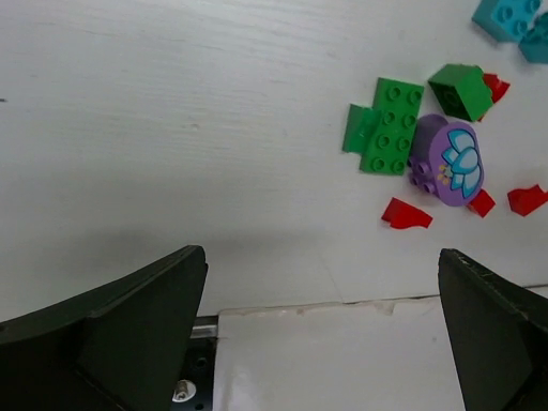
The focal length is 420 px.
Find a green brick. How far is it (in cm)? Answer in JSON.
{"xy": [462, 93], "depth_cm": 26.9}
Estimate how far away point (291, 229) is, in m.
0.295
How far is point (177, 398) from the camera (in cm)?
30.4
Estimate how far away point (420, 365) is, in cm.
39.1
